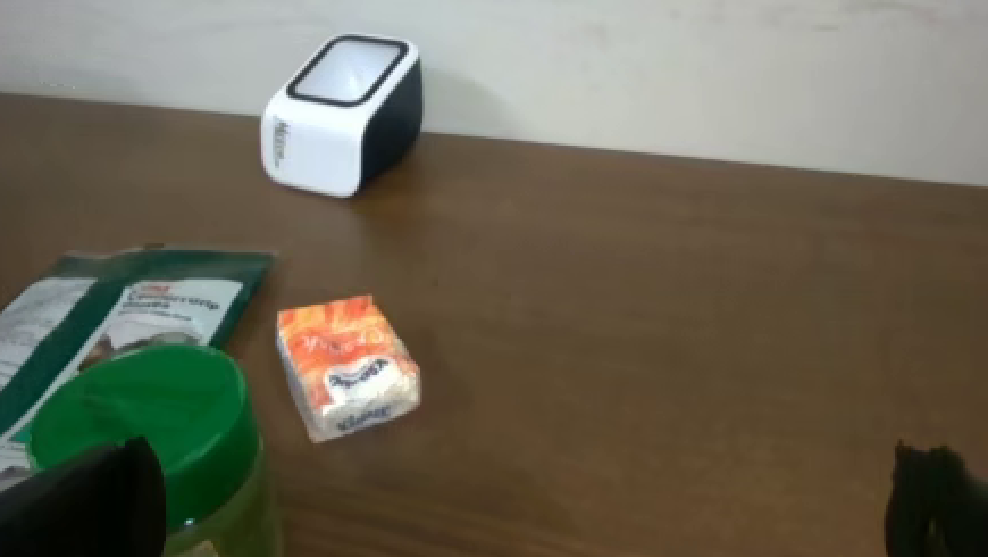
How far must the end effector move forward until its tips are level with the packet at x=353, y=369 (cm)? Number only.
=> 20.7
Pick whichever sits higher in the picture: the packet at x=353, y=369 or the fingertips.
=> the packet at x=353, y=369
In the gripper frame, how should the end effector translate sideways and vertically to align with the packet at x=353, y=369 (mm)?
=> 71 to the left, 131 down
